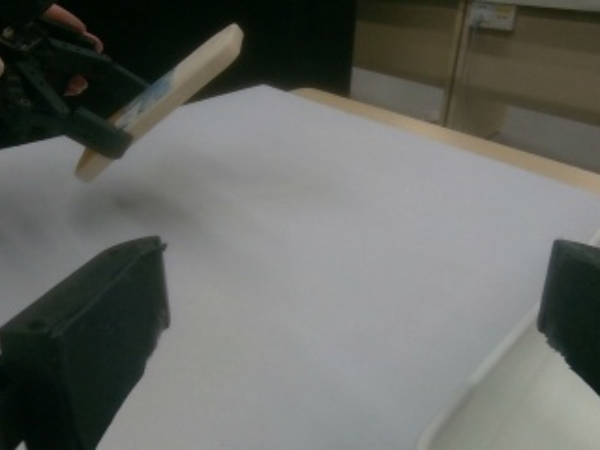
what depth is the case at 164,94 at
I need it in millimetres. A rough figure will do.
299 millimeters

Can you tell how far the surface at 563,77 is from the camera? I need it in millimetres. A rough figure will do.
1409 millimeters

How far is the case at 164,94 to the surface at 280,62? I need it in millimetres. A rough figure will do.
1199 millimeters

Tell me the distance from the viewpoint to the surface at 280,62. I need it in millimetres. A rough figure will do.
1405 millimeters

